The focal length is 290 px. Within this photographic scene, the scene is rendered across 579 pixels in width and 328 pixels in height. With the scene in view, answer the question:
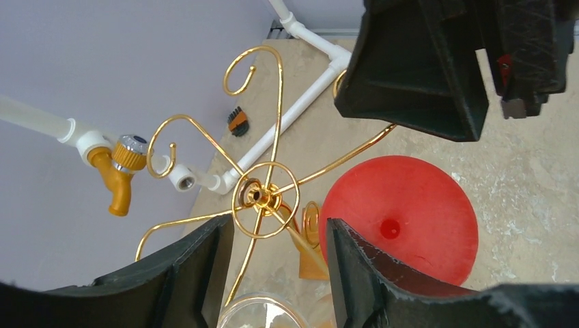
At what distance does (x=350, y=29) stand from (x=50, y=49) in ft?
1.812

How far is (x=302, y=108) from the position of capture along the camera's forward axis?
597mm

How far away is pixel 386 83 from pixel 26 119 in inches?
15.39

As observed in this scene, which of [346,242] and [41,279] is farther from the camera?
[41,279]

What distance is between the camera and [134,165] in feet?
1.060

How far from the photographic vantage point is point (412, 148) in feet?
1.624

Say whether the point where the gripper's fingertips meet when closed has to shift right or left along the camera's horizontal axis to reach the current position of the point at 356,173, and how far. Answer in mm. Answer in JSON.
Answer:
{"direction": "right", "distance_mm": 42}

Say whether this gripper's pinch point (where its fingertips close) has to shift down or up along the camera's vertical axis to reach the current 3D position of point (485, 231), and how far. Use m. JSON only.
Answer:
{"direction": "down", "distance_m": 0.069}

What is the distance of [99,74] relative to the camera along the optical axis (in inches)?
18.07

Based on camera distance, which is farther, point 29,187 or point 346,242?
point 29,187

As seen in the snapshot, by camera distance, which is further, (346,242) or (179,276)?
(346,242)

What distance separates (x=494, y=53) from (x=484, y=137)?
1.370 feet

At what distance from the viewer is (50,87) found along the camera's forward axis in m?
0.412

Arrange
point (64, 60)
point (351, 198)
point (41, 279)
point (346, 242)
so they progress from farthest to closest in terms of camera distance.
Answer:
point (41, 279) > point (64, 60) > point (351, 198) > point (346, 242)

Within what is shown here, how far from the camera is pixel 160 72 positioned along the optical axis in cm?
54.0

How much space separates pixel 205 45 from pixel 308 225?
0.423m

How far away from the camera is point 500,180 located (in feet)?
1.401

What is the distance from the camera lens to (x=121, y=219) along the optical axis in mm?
541

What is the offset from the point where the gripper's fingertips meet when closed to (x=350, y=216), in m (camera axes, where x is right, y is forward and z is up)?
(0.038, 0.010, -0.003)

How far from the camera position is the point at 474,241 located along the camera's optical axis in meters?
0.128

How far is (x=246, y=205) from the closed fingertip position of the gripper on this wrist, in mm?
61

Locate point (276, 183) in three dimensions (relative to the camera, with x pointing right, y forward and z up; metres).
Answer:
(-0.035, 0.591, -0.034)

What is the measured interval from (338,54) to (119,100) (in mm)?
411

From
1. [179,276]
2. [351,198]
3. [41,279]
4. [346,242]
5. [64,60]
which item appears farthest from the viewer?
[41,279]

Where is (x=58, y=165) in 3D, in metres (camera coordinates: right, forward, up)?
(-0.360, 0.443, 0.001)

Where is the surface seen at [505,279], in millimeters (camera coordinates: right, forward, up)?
(284, 390, -152)

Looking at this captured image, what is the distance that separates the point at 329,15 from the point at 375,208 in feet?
2.038
